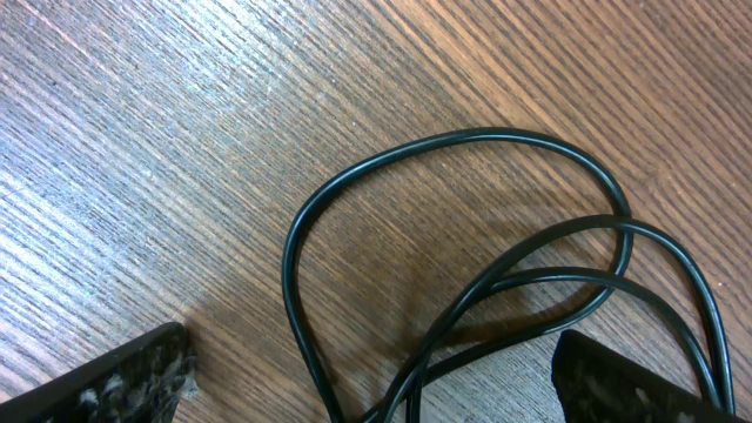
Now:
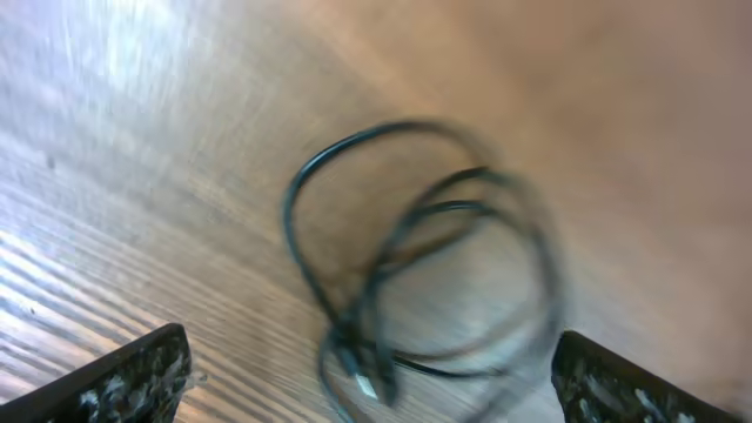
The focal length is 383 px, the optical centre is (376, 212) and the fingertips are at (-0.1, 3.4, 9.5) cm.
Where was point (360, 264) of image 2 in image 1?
[399, 341]
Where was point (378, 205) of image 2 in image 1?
[439, 254]
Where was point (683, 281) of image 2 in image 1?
out of view
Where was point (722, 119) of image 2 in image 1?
out of view
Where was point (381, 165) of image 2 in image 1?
[448, 193]
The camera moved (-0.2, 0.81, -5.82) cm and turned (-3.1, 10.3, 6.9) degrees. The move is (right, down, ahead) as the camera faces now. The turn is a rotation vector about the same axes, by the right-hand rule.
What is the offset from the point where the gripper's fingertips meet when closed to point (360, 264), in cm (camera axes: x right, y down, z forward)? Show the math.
In image 1: (399, 341)
Lens distortion: small
With the camera's turn undone = (399, 341) rotated by (3.1, -10.3, -6.9) degrees = (344, 319)
Parallax in y = 319 − 264 = 55 px
Pixels from centre = 319 − 212 = 107 px
Depth = (focal length × move down − pixels from centre × move ahead) / parallax = (383 × 0.81 − 107 × (-5.82)) / 55 = (310.23 − (-622.74)) / 55 = 932.97 / 55 = 17.0 cm
Right of the camera = (x − centre x) × depth / focal length = (360 − 376) × 17.0 / 383 = -0.7 cm
Down from the camera = (y − centre y) × depth / focal length = (264 − 212) × 17.0 / 383 = 2.3 cm
Offset = (right, down, depth) − fingertips = (-0.7, 2.3, 17.0) − (-0.1, 3.4, 9.5) = (-0.6, -1.1, 7.5) cm
Would closing now pinch that exact spot? no
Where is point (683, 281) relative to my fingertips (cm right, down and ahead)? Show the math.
In image 1: out of view, so can't triangulate
Estimated depth ≈ 21.4 cm
Right of the camera ≈ 17.4 cm
Down from the camera ≈ 3.9 cm
Offset = (right, down, depth) − fingertips = (17.4, 3.9, 21.4) − (-0.1, 3.4, 9.5) = (17.5, 0.5, 11.9) cm
Would closing now pinch that exact spot? no
